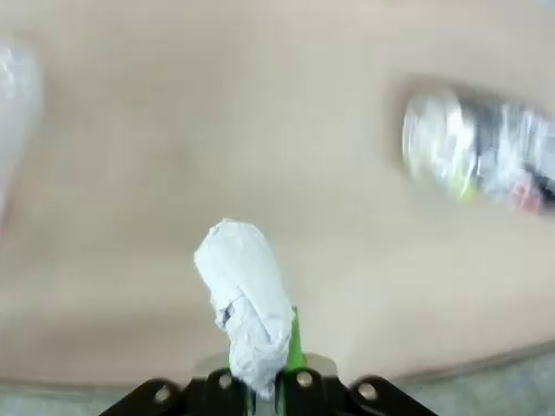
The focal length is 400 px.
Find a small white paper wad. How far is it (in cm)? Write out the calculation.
Pixel: (243, 304)
Opposite edges: (221, 221), (275, 378)
Size in the image = sqrt((275 - 221)**2 + (378 - 221)**2) = 166 px
Physical size ~ 5.1 cm
Depth = focal length * physical size / size in the image = 400 * 5.1 / 166 = 12.3 cm
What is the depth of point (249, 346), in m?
0.114
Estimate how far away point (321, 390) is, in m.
0.100
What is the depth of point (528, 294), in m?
0.252
